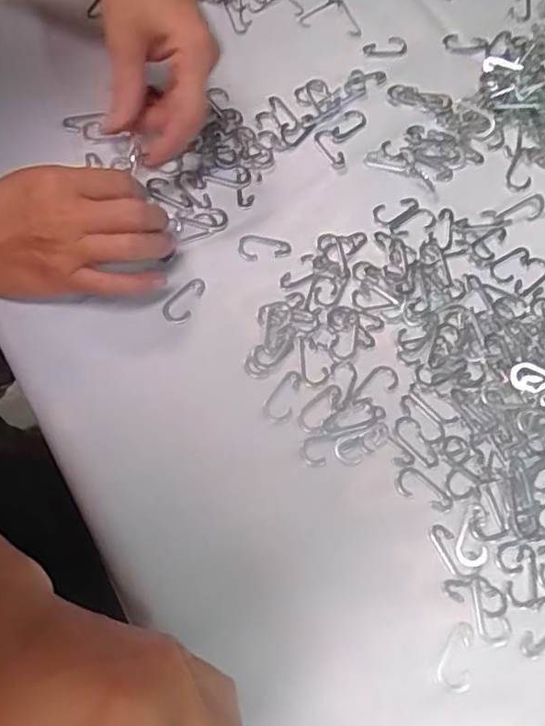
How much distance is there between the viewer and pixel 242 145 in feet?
1.510

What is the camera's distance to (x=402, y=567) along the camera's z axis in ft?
1.184

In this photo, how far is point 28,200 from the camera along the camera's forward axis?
1.163 feet

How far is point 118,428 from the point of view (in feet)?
1.209

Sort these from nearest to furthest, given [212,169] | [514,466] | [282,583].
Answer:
[282,583], [514,466], [212,169]

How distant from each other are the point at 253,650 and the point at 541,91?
455mm

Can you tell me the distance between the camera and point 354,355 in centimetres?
40.7

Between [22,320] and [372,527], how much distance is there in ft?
0.837

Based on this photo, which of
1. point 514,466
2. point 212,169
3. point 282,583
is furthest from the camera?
point 212,169

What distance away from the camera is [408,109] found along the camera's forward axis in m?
0.493

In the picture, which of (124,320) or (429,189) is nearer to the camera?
(124,320)

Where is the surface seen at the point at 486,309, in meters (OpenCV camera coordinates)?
(0.145, -0.035, 0.430)

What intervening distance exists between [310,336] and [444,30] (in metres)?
0.303

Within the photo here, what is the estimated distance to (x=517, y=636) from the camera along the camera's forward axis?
0.351 meters

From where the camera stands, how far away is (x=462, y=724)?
1.085 feet

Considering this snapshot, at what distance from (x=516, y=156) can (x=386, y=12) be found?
0.167 meters

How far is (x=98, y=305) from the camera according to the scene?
40.3cm

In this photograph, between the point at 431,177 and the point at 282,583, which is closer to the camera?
the point at 282,583

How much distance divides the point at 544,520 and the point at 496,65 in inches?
14.01

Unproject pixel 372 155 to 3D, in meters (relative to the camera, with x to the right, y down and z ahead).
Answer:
(0.073, -0.153, 0.471)

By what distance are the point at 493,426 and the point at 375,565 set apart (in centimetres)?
11.8

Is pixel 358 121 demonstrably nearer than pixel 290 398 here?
No

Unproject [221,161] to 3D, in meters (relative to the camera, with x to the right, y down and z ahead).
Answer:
(-0.039, -0.146, 0.455)
